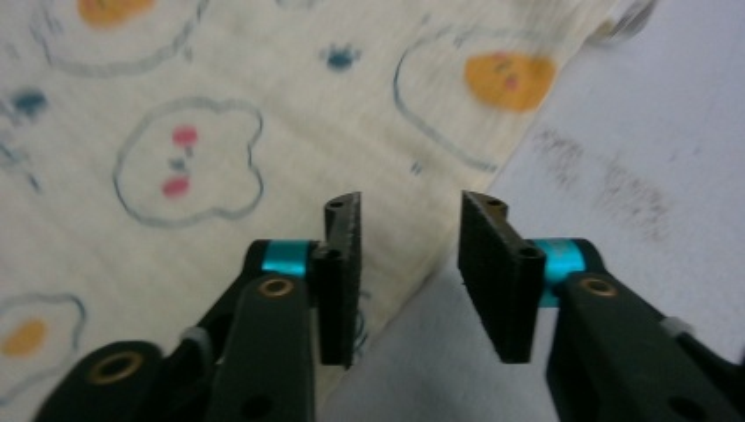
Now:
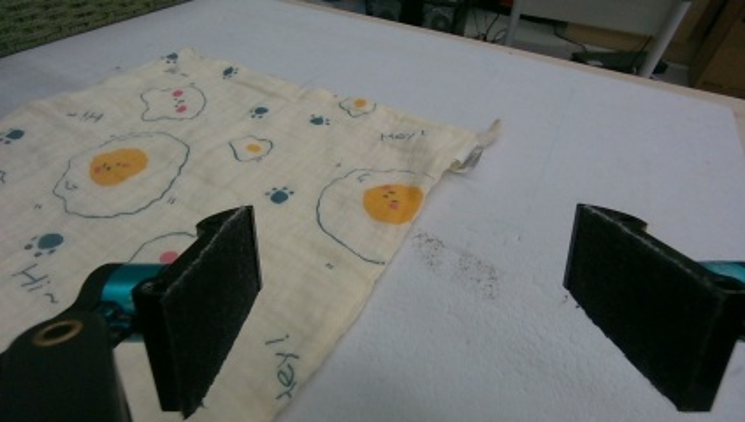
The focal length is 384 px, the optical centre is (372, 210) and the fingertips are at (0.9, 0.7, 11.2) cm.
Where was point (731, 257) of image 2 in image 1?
out of view
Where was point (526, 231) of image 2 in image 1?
[707, 140]
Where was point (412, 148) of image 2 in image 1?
[534, 0]
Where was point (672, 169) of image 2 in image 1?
out of view
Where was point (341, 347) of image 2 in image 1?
[432, 288]
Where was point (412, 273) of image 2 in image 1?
[534, 190]
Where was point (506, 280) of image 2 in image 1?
[679, 214]
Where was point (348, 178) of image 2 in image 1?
[441, 39]
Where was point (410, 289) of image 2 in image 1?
[532, 213]
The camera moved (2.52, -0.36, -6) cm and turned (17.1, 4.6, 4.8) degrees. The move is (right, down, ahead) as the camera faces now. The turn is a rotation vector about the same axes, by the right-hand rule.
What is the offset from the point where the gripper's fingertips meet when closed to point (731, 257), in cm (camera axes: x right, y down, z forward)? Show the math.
In image 1: out of view, so can't triangulate
Estimated depth ≈ 20.1 cm
Right of the camera ≈ 19.0 cm
Down from the camera ≈ 2.5 cm
Offset = (right, down, depth) - fingertips = (19.0, 2.5, 20.1) - (0.9, 0.7, 11.2) = (18.1, 1.8, 8.9) cm
If I closed now, would that point be between the fingertips? no
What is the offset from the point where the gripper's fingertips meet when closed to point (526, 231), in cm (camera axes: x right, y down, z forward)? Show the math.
In image 1: (707, 140)
Lens distortion: small
With the camera's turn undone = (707, 140) rotated by (-17.1, -4.6, -4.8) degrees = (649, 232)
Shift in x = 649 - 526 = 123 px
Pixels from centre = 649 - 372 = 277 px
Depth = (focal length * move right - pixels from centre * move ahead) / shift = (384 * 2.52 - 277 * (-6)) / 123 = (967.68 - (-1662)) / 123 = 2629.68 / 123 = 21.4 cm
Right of the camera = (x - centre x) * depth / focal length = (526 - 372) * 21.4 / 384 = 8.6 cm
Down from the camera = (y - centre y) * depth / focal length = (231 - 210) * 21.4 / 384 = 1.2 cm
Offset = (right, down, depth) - fingertips = (8.6, 1.2, 21.4) - (0.9, 0.7, 11.2) = (7.7, 0.5, 10.2) cm
If I closed now, would that point be between the fingertips? no
